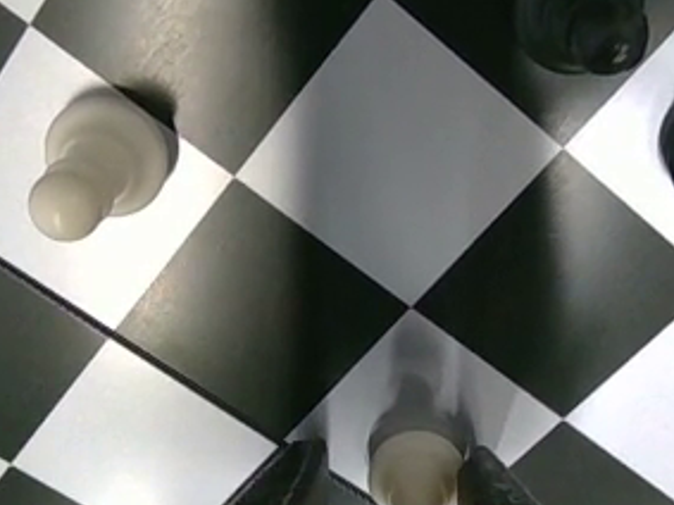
Q: Looking at this image, is the white pawn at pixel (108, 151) too wide for a gripper whose fingers open to 1 inch? Format: JSON
A: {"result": false}
Q: To be centred horizontally in the shot, must the white pawn move to the right or to the left? Format: JSON
A: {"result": "right"}
